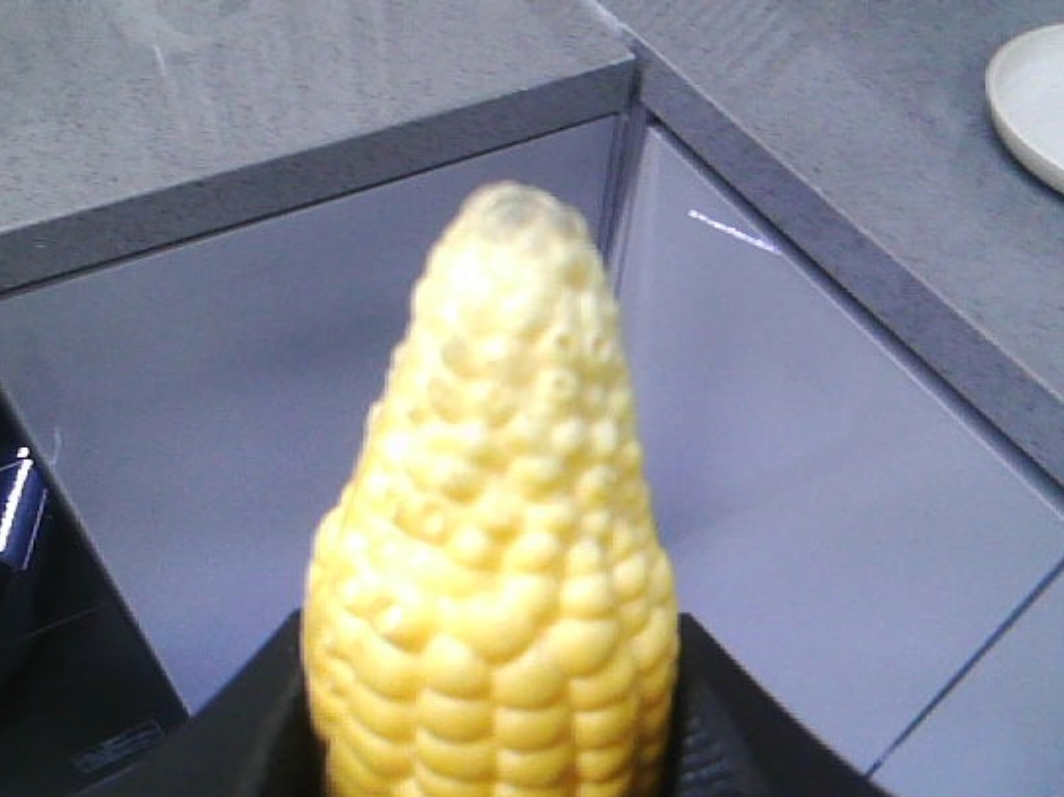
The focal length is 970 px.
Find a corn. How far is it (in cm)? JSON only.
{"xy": [489, 599], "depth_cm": 8.4}
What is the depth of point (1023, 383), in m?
0.476
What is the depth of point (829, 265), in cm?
57.1
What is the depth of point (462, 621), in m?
0.084
